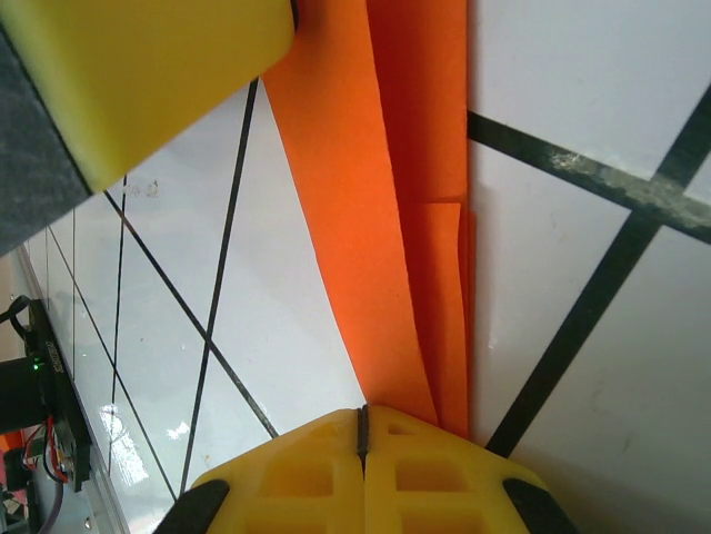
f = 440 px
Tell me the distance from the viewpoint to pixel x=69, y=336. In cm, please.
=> Approximately 36.1 centimeters.
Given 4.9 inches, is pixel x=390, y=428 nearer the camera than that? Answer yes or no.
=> yes
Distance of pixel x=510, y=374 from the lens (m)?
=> About 0.073 meters from the camera.
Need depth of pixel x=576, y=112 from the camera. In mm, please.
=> Close to 61 millimeters.
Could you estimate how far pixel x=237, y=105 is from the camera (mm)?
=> I'd estimate 126 millimeters.
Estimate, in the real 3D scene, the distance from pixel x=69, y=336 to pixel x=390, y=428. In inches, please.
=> Around 14.6 inches.
